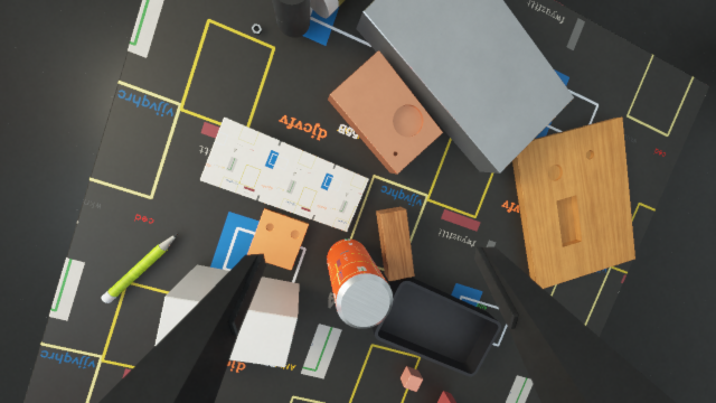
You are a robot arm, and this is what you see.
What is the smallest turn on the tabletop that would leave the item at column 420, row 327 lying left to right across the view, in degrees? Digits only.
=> 27
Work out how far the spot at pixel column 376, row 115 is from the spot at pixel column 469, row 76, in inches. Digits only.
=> 4.5
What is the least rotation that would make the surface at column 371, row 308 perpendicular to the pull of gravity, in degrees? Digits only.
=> 0
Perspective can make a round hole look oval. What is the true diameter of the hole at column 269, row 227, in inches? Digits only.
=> 0.4
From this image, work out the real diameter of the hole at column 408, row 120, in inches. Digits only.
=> 1.5
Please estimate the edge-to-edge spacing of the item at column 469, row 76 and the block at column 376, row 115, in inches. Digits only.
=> 0.4
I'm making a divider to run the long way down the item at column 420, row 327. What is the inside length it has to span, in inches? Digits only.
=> 6.1
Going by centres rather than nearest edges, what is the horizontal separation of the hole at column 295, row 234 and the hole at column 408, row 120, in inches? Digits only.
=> 7.5
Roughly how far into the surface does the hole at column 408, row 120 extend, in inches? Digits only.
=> 0.2
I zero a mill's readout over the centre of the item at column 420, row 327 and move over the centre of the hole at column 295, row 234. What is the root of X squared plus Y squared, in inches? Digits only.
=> 9.0
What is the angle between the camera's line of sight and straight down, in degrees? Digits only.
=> 12
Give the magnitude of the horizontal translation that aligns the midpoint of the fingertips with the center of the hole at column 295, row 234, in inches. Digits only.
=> 2.7
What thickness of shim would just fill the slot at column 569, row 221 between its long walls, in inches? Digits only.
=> 1.3
